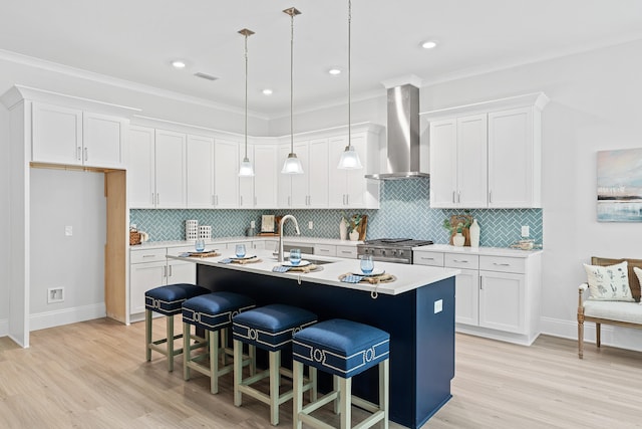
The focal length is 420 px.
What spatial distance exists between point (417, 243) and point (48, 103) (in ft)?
14.2

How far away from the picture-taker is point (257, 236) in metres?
6.79

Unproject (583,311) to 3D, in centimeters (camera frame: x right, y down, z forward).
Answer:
(239, 89, 383)

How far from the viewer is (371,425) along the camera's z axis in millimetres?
2467

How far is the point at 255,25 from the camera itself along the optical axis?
382cm

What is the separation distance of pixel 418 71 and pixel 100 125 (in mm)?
3741

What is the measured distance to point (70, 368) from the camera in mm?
3621

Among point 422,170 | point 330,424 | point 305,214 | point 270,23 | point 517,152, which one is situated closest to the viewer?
point 330,424

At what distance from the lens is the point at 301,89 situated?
5.83 m

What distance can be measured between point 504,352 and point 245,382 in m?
2.54

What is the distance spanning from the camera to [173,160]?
5.61 metres

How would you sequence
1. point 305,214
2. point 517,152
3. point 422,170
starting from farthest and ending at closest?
1. point 305,214
2. point 422,170
3. point 517,152

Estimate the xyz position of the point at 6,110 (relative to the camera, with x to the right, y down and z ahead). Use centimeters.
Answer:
(-340, -113, 454)

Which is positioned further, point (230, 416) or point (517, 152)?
point (517, 152)

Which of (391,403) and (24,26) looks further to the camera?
(24,26)

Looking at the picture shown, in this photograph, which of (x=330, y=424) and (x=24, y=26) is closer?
(x=330, y=424)

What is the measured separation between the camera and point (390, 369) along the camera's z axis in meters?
2.75

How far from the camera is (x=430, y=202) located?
16.7 feet

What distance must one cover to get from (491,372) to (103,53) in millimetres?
4895

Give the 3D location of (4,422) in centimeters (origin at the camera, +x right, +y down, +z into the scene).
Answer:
(-204, 134, 271)

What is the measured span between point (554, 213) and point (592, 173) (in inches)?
21.1

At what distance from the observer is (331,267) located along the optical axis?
10.3 ft

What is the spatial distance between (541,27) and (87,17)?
4.04m
